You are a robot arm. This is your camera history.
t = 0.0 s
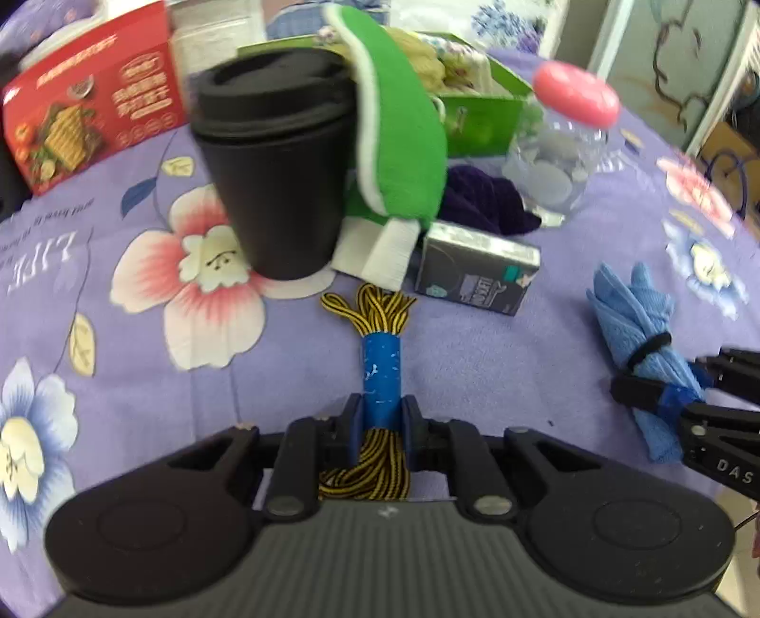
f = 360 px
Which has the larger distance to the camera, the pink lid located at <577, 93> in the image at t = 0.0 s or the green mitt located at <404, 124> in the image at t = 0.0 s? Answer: The pink lid
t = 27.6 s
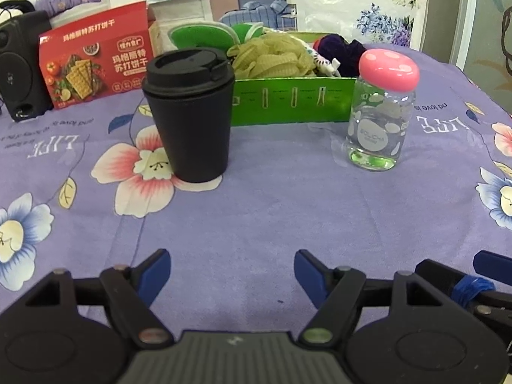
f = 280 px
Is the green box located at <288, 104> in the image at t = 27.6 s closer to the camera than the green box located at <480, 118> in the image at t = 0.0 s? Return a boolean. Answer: False
